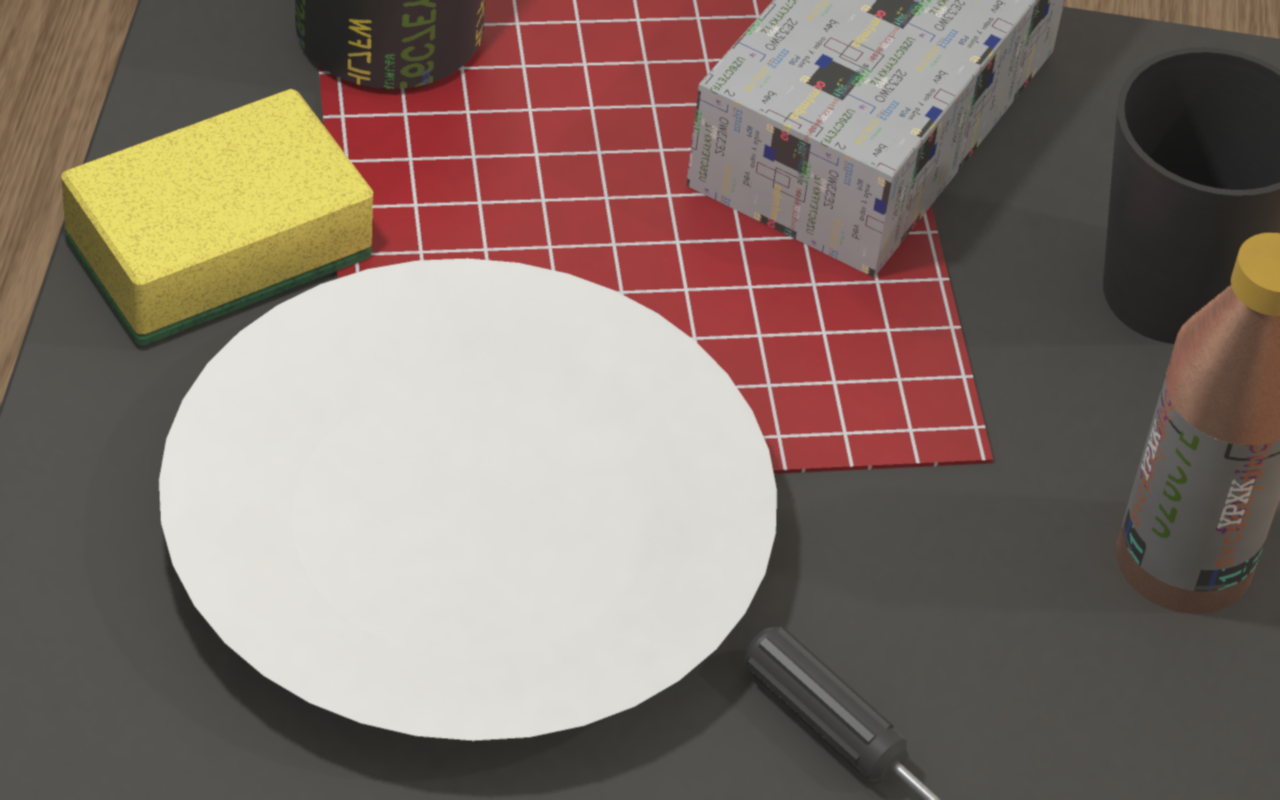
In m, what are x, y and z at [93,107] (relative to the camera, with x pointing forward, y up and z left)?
(2.405, 0.201, 0.376)

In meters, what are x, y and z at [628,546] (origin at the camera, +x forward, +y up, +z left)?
(1.399, -0.059, 0.005)

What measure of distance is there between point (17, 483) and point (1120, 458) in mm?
454

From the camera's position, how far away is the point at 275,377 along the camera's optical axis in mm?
1427

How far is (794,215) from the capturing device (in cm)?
151.0

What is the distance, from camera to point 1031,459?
4.768 feet

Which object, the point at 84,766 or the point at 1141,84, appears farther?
the point at 1141,84

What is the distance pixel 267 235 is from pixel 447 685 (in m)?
0.222

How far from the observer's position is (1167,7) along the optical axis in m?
2.555

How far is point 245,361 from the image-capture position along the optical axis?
56.08 inches

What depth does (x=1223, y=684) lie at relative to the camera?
138.5cm

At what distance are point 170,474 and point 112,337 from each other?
0.336ft

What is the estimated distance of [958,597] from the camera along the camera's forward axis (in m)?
1.403

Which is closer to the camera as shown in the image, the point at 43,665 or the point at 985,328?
the point at 43,665

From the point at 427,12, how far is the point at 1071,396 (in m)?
0.326

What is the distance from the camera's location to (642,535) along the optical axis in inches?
55.23

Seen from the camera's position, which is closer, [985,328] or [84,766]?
[84,766]
